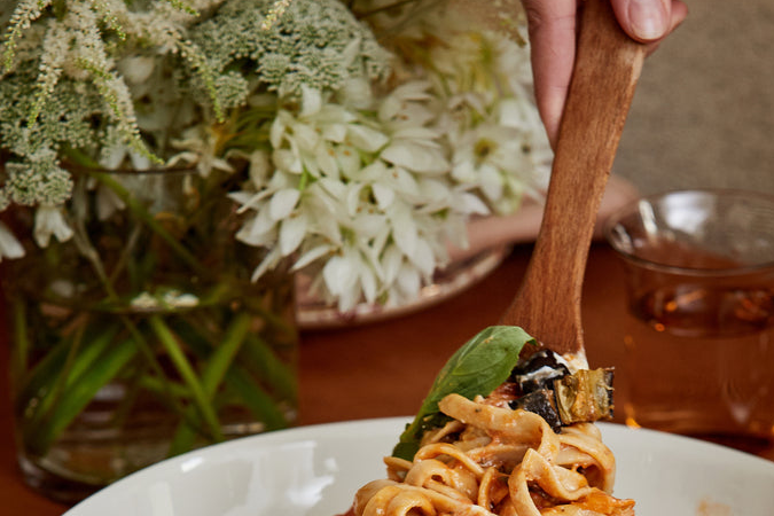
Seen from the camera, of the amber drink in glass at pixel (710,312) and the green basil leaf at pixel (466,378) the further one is the amber drink in glass.
